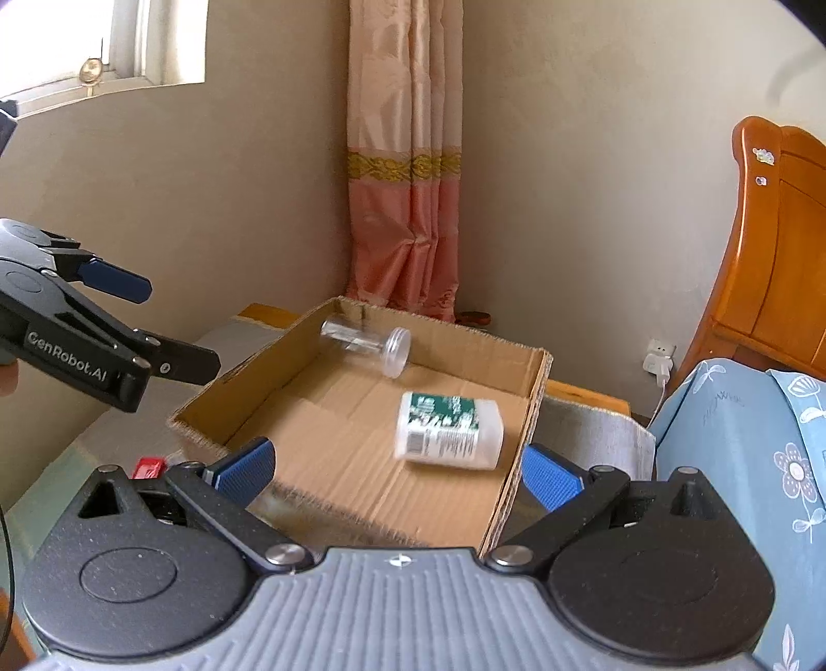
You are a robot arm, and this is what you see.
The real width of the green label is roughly 0.055 metres.
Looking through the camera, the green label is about 0.289 metres away.
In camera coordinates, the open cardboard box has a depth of 0.406 metres.
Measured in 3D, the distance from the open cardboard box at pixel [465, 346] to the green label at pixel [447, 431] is 0.139 metres.
